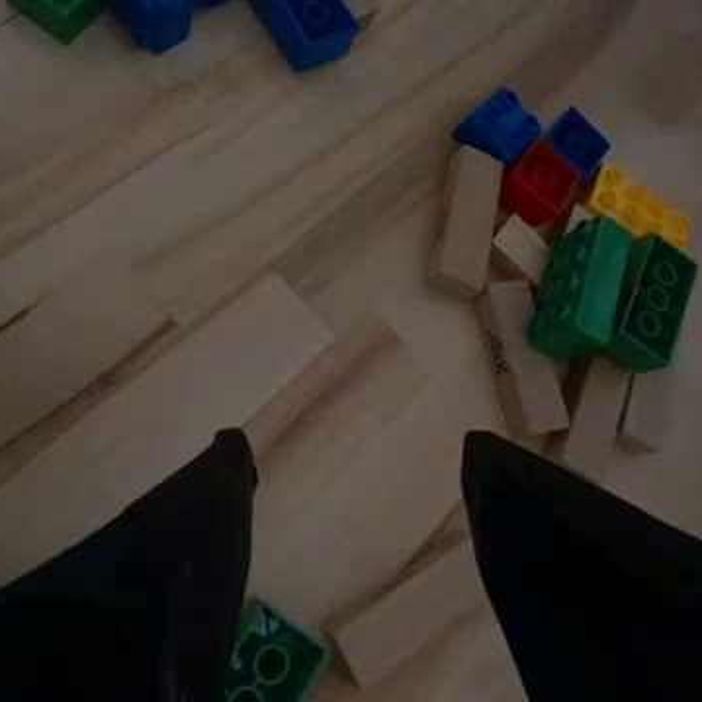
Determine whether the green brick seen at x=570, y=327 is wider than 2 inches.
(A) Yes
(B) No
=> B
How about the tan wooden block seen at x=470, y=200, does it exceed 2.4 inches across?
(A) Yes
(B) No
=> B
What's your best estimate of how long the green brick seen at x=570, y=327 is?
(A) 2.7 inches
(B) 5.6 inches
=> A
